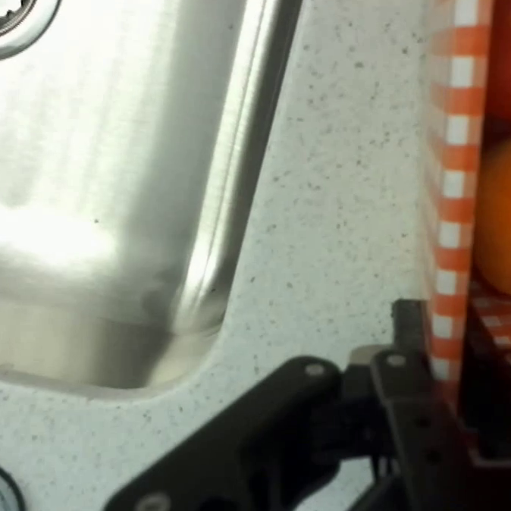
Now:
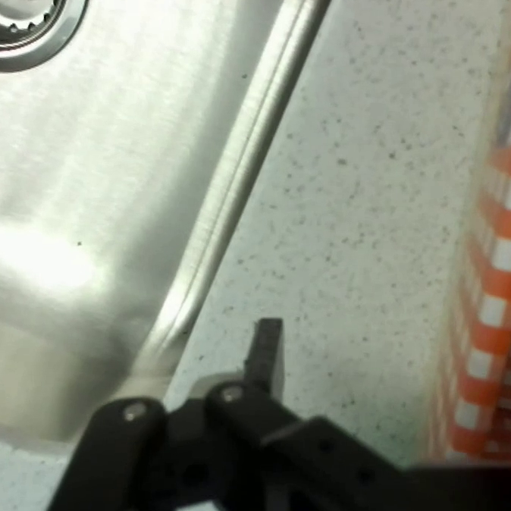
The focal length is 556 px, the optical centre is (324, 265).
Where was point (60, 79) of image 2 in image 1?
[50, 60]
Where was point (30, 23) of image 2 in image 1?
[8, 11]
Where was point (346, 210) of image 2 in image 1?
[371, 115]
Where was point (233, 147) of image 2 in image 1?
[232, 99]
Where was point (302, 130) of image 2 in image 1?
[319, 43]
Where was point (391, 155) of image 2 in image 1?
[405, 55]
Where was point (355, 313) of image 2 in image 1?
[391, 215]
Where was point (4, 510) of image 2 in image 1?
[89, 461]
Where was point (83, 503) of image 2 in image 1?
on the gripper
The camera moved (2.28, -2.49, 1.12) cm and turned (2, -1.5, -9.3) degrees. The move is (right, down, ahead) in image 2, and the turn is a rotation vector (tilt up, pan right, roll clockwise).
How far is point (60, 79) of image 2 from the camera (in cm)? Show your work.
Match in image 1: (50, 60)
Lens distortion: small
Corrected for the turn = (50, 60) rotated by (-2, 1.5, 9.3) degrees = (105, 45)
Parallax in x = 105 - 60 = 45 px
Pixels from centre = 105 - 324 = -219 px
Depth = (focal length * move right - pixels from centre * move ahead) / parallax = (556 * 2.28 - (-219) * 1.12) / 45 = (1267.68 - (-245.28)) / 45 = 1512.96 / 45 = 33.6 cm
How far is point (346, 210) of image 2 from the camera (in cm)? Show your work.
Match in image 1: (371, 115)
Lens distortion: small
Corrected for the turn = (371, 115) rotated by (-2, 1.5, 9.3) degrees = (407, 146)
Parallax in y = 146 - 210 = -64 px
Pixels from centre = 146 - 265 = -119 px
Depth = (focal length * move down - pixels from centre * move ahead) / parallax = (556 * (-2.49) - (-119) * 1.12) / (-64) = (-1384.44 - (-133.28)) / (-64) = -1251.16 / (-64) = 19.5 cm
